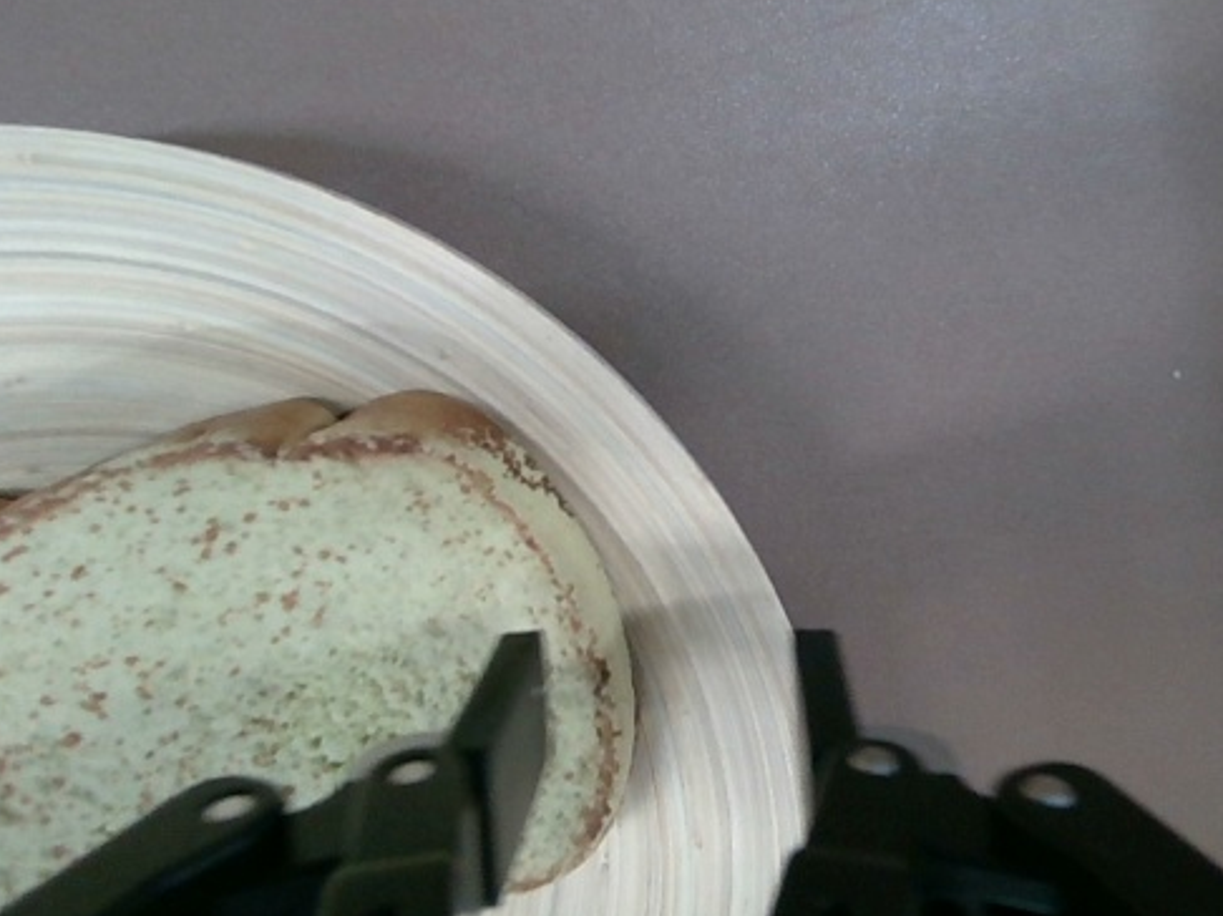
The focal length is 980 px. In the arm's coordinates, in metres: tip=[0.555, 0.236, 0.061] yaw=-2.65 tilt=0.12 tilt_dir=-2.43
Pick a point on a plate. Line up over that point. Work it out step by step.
Plate: pixel (124, 290)
Where the gripper would land: (659, 629)
Gap right in the image ≈ -0.095 m
Gap up in the image ≈ 0.067 m
Image right, in the arm's axes = (cos(yaw), sin(yaw)) = (cos(-2.65), sin(-2.65)) = (-0.882, -0.472)
Image up, in the arm's axes = (-sin(yaw), cos(yaw)) = (0.472, -0.882)
Move = gap right × image right + gap up × image up = -0.095 × (-0.882, -0.472) + 0.067 × (0.472, -0.882) = (0.115, -0.014) m
New position = tip + move = (0.555, 0.236) + (0.115, -0.014) = (0.670, 0.222) m
Distance to move = √(0.115² + (-0.014)²) = 0.116 m
Lined up already (within 0.02 m)? 0.116 ≥ 0.02, so no
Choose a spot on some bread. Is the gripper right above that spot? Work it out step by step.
Bread: pixel (280, 587)
Where the gripper would land: (659, 629)
Gap right in the image ≈ -0.067 m
Gap up in the image ≈ 0.014 m
Image right, in the arm's axes = (cos(yaw), sin(yaw)) = (cos(-2.65), sin(-2.65)) = (-0.882, -0.472)
Image up, in the arm's axes = (-sin(yaw), cos(yaw)) = (0.472, -0.882)
Move = gap right × image right + gap up × image up = -0.067 × (-0.882, -0.472) + 0.014 × (0.472, -0.882) = (0.066, 0.019) m
New position = tip + move = (0.555, 0.236) + (0.066, 0.019) = (0.621, 0.255) m
Distance to move = √(0.066² + 0.019²) = 0.069 m
Lined up (within 0.02 m)? 0.069 ≥ 0.02, so no
